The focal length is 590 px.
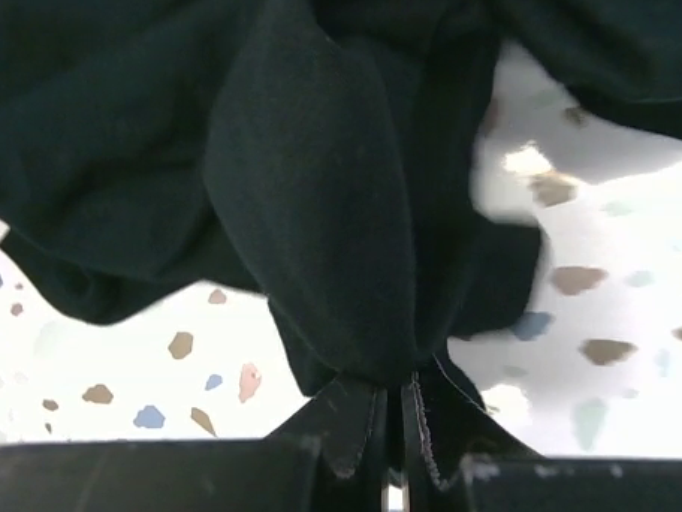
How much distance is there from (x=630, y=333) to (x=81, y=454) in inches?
8.84

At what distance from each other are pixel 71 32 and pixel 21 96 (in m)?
0.036

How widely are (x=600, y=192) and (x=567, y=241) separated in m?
0.023

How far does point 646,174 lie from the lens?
216 mm

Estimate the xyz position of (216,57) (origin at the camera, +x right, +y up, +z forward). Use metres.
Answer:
(-0.052, 0.084, 0.258)

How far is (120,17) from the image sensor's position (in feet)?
0.892

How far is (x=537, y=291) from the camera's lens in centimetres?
23.1

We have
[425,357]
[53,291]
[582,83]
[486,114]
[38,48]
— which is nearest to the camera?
[425,357]

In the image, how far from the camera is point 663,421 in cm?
21.5

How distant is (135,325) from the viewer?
0.301 metres

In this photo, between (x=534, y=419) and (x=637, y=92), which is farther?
(x=534, y=419)

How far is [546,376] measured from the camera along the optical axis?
0.756 ft

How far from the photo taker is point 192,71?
0.258 meters

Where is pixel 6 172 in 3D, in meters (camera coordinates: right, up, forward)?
(-0.141, 0.035, 0.264)

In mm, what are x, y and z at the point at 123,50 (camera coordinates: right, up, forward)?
(-93, 89, 265)

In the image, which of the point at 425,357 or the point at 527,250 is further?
the point at 527,250

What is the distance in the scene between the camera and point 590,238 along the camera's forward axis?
224 mm

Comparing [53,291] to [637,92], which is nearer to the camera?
[637,92]

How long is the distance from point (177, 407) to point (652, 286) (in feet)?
0.731

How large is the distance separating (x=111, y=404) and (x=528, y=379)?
207mm

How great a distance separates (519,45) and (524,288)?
3.77 inches

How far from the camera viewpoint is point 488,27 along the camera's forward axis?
22.7cm

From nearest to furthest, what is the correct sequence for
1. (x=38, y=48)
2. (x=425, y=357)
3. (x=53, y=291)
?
1. (x=425, y=357)
2. (x=38, y=48)
3. (x=53, y=291)
